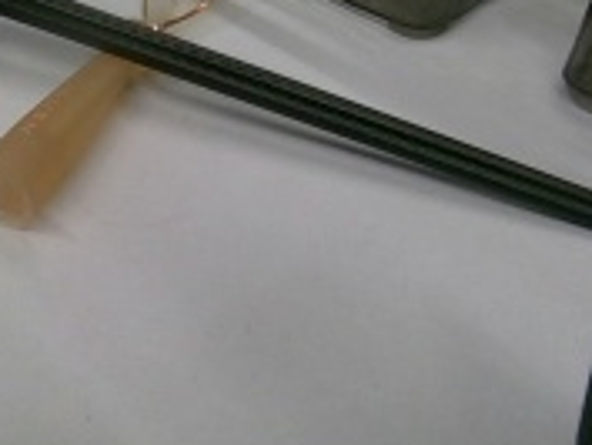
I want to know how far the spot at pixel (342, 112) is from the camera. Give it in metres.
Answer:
0.19
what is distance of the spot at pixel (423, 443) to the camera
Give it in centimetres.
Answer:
14
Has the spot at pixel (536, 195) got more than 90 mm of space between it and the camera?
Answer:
yes
